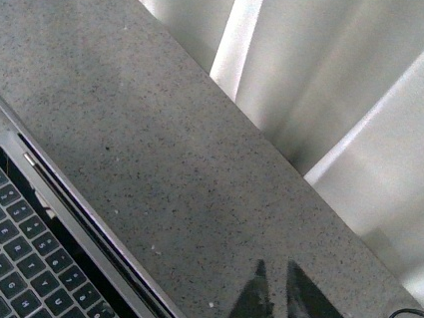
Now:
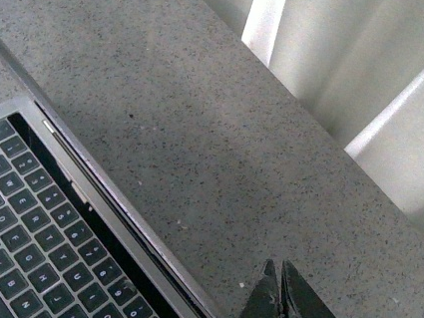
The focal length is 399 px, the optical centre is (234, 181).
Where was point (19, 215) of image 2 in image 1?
[1, 245]
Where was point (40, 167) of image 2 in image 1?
[21, 199]
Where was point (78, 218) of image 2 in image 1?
[58, 247]
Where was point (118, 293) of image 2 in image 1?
[97, 316]
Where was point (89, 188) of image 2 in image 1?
[68, 218]
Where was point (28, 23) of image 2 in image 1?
[7, 59]
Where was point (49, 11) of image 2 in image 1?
[28, 48]
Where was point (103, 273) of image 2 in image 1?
[82, 298]
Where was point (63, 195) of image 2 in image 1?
[44, 225]
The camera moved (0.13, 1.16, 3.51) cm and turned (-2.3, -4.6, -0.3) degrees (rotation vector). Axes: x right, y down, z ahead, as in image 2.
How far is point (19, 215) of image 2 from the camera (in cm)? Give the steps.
In image 1: (1, 245)
Lens distortion: small
Without the rotation = (1, 245) rotated by (2.3, 4.6, 0.3) degrees = (43, 225)
Parallax in x = 43 - 19 = 24 px
Pixels from centre = 43 - 234 = -191 px
Depth = (focal length * move right - pixels from centre * move ahead) / parallax = (399 * 0.13 - (-191) * 3.51) / 24 = (51.87 - (-670.41)) / 24 = 722.28 / 24 = 30.1 cm
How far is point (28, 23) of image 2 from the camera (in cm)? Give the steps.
In image 1: (7, 59)
Lens distortion: small
Without the rotation = (7, 59) rotated by (2.3, 4.6, 0.3) degrees = (46, 46)
Parallax in y = 46 - 23 = 23 px
Pixels from centre = 46 - 181 = -135 px
Depth = (focal length * move down - pixels from centre * move ahead) / parallax = (399 * 1.16 - (-135) * 3.51) / 23 = (462.84 - (-473.85)) / 23 = 936.69 / 23 = 40.7 cm
